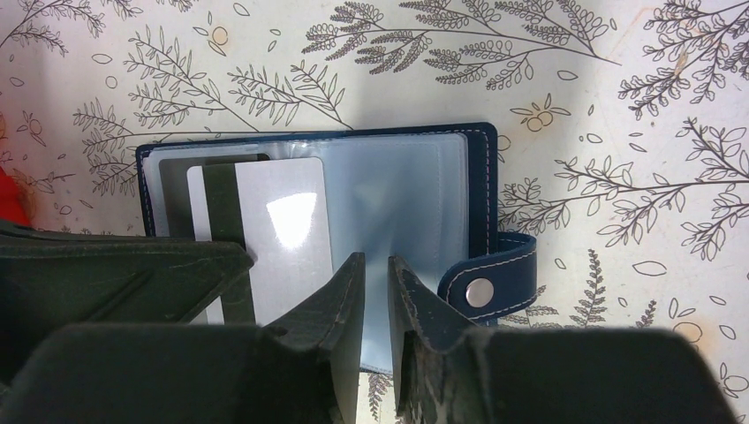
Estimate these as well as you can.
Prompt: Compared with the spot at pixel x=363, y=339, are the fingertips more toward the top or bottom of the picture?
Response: Top.

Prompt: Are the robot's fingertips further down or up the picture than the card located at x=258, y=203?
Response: Down.

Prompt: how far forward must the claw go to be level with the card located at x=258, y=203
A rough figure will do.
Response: ~0.02 m.

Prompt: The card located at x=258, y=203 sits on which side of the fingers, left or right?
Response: Left.

